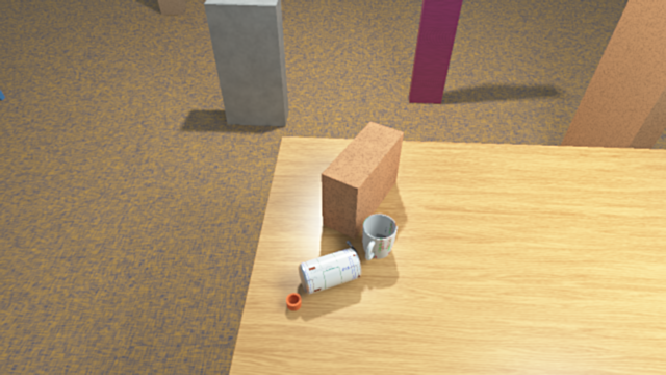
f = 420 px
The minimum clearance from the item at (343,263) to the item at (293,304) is 15mm.
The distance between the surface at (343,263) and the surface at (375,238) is 89mm.
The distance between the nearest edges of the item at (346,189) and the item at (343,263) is 65mm.
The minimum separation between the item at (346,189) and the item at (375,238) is 20mm.
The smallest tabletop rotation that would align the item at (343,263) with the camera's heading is 68°.
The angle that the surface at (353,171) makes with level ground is 0°.
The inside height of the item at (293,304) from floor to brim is 18mm.
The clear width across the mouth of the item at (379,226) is 72mm.
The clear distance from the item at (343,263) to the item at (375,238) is 24mm.
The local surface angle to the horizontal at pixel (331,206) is 90°.
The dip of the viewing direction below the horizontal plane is 43°.
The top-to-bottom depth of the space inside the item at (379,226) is 73mm.
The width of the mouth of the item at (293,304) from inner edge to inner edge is 23mm.
